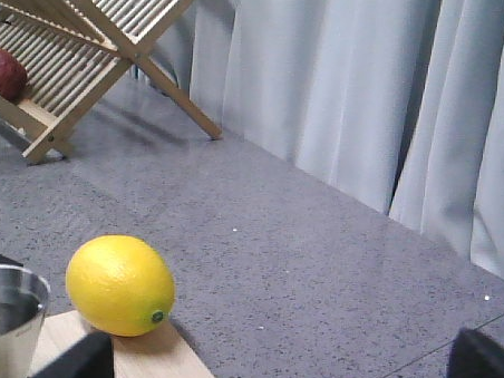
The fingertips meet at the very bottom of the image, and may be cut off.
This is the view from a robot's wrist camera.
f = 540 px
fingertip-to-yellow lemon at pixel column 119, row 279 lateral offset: Left: 0.11 m.
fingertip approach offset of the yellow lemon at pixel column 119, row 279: 0.22 m.
